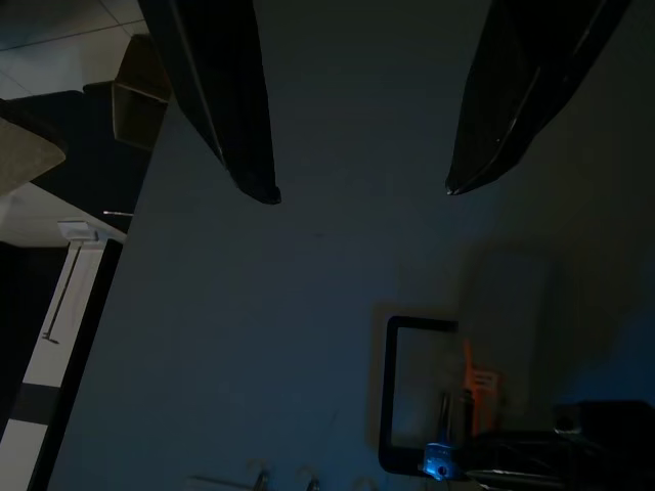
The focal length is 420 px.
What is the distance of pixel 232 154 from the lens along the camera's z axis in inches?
3.27

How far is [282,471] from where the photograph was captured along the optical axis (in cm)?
35.4

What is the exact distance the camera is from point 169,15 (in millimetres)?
62

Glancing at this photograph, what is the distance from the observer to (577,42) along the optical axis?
0.064 metres

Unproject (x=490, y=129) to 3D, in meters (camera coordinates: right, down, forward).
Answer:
(0.033, -0.022, 0.084)

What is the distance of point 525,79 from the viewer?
7.0 cm

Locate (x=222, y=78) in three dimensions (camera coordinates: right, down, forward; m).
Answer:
(-0.017, -0.027, 0.070)

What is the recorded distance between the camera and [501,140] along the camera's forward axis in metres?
0.082

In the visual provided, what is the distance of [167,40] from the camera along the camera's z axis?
6.5cm

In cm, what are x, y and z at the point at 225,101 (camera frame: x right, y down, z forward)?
(-1.8, -2.4, 7.3)

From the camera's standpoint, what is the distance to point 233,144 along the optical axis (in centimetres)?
8.1

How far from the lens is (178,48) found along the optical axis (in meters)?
0.065
